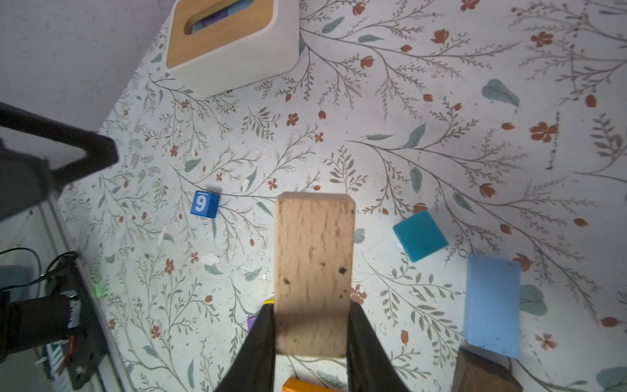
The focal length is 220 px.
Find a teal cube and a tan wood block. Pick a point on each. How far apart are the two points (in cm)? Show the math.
Teal cube: pixel (419, 234), depth ≈ 17.0 cm
Tan wood block: pixel (314, 268), depth ≈ 7.9 cm
Offset in the image plane ≈ 8.3 cm
Depth offset = 17.0 - 7.9 = 9.1 cm
Distance = √(offset in the image plane² + depth offset²) = √(8.3² + 9.1²) = 12.3 cm
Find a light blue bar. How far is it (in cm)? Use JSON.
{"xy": [492, 304], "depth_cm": 15.8}
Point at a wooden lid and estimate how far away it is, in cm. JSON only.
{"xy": [222, 38], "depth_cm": 26.2}
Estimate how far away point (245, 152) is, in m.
0.291
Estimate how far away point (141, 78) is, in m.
0.427
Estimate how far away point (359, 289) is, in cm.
20.5
